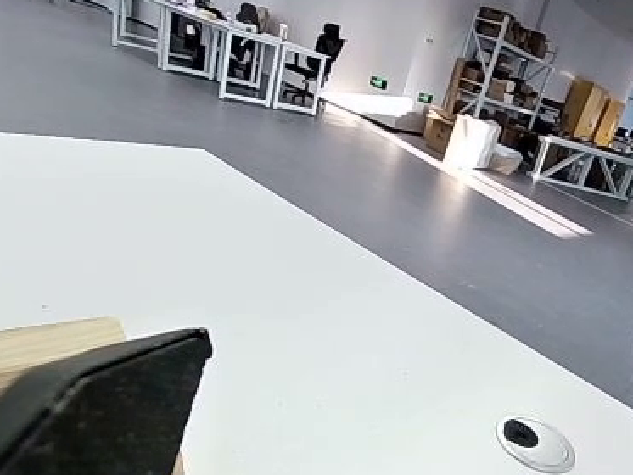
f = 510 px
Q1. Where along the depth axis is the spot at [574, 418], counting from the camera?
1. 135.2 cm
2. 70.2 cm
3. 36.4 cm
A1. 3. 36.4 cm

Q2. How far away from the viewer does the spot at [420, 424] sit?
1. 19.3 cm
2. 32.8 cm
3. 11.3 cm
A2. 2. 32.8 cm

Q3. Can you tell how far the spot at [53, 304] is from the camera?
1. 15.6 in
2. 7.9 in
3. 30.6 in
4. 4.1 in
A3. 1. 15.6 in

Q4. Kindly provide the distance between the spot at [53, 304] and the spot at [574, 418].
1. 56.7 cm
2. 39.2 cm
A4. 2. 39.2 cm

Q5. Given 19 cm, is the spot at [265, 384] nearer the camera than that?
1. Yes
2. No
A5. 2. No

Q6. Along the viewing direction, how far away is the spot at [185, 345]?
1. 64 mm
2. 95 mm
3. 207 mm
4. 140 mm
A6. 2. 95 mm

